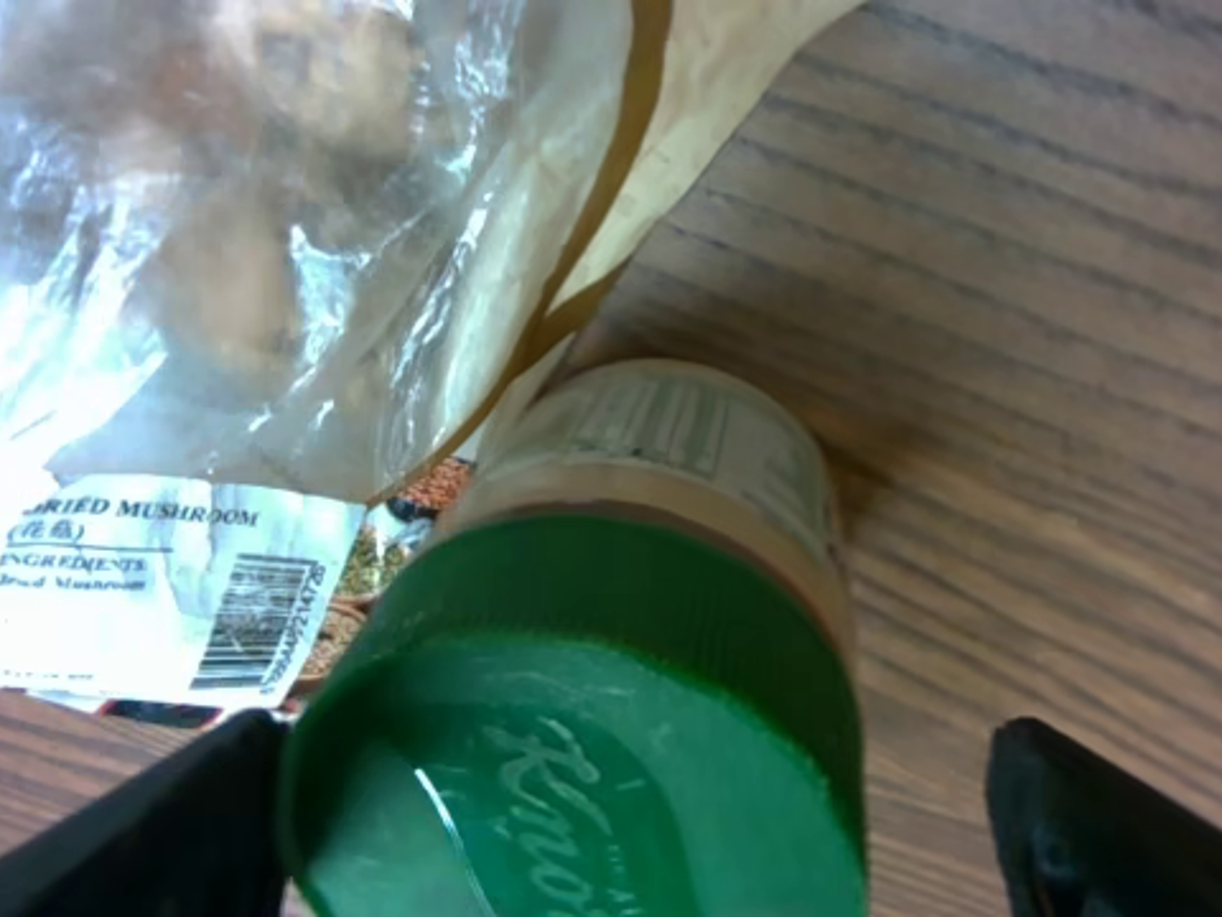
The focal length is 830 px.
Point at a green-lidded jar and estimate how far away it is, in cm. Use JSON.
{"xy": [576, 747], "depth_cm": 7.4}
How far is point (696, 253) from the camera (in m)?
0.143
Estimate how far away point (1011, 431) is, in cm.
14.7
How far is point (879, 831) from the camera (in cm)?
19.1
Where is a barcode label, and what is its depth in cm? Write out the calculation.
Position in the image: (271, 576)
Endpoints: (218, 612), (284, 637)
Span in the image = √((284 − 218)² + (637 − 612)²) = 71 px
Physical span ≈ 1.2 cm
Distance from the camera = focal length × physical span / span in the image = 830 × 1.2 / 71 = 14.0 cm
